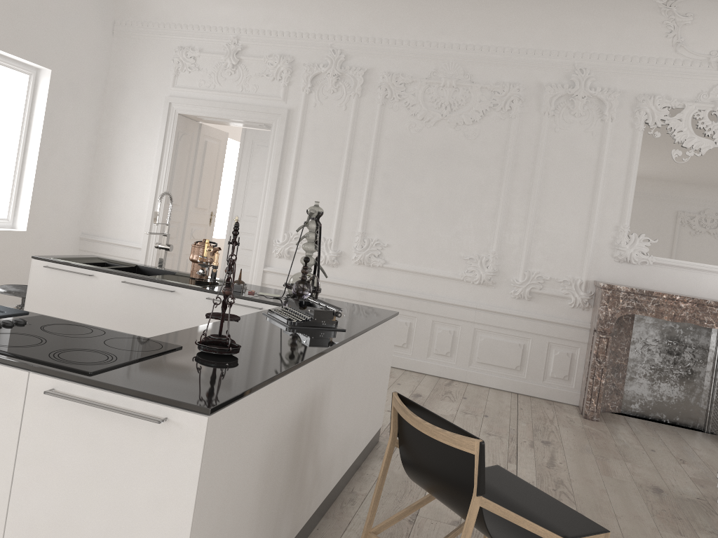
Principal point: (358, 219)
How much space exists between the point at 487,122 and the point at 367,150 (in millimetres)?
1306

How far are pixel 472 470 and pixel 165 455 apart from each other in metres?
1.06

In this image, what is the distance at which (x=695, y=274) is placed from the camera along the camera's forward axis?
19.2 ft

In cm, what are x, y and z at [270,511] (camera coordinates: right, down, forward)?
(-32, 105, 223)

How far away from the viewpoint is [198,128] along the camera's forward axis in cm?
786

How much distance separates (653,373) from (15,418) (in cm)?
577

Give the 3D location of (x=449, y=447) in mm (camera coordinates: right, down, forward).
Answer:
(329, 832, 2261)

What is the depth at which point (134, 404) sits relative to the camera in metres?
1.69

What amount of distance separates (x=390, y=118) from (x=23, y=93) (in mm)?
3962

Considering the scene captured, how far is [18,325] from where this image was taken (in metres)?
2.21

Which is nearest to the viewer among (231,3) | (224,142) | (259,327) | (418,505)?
(418,505)

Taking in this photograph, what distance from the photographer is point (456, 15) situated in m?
6.37

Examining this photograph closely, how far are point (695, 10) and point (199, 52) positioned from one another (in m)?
5.18

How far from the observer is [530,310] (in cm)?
621

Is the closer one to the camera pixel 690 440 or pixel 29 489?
pixel 29 489

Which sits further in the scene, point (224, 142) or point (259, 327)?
point (224, 142)

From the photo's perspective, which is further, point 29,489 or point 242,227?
point 242,227

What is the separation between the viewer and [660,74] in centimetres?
600

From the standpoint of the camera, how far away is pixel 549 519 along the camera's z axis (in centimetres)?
243

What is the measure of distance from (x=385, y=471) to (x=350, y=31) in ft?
17.3

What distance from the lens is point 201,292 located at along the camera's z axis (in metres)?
3.90

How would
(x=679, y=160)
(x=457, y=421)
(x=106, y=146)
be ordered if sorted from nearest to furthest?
(x=457, y=421)
(x=679, y=160)
(x=106, y=146)

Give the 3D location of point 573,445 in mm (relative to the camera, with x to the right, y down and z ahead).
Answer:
(1649, 1739, 4772)
